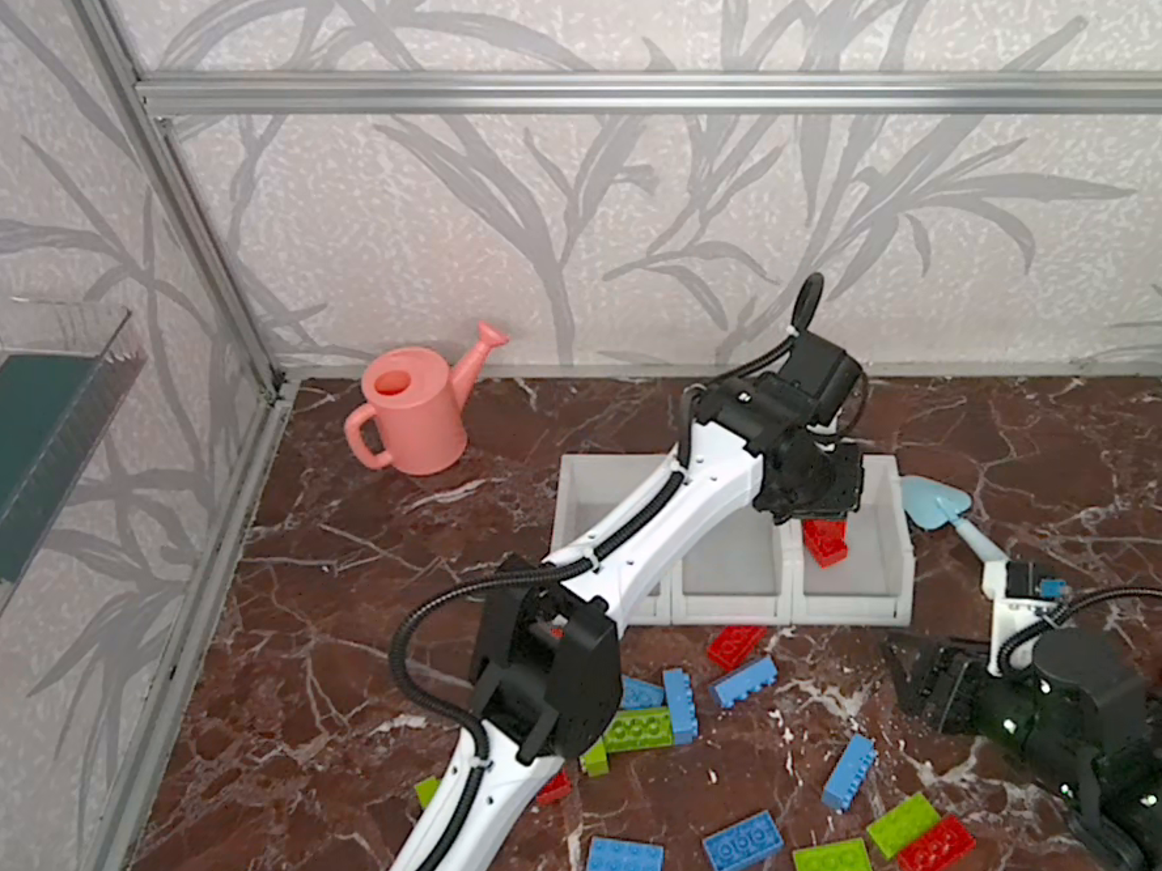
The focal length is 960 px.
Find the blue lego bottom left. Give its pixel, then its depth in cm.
(610, 861), 83.5 cm
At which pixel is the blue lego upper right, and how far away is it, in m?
(763, 674), 0.936 m
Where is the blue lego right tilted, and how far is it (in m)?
(856, 760), 0.878 m
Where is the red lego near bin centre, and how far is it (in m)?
(733, 648), 0.956 m
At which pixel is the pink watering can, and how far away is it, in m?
(419, 404), 1.056 m
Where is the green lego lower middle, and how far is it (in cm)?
(839, 863), 84.0 cm
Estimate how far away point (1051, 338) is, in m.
1.25
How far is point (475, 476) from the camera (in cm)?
113.1
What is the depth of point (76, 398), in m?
0.71
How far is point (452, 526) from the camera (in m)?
1.08
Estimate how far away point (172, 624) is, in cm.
105.6
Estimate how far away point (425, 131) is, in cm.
101.4
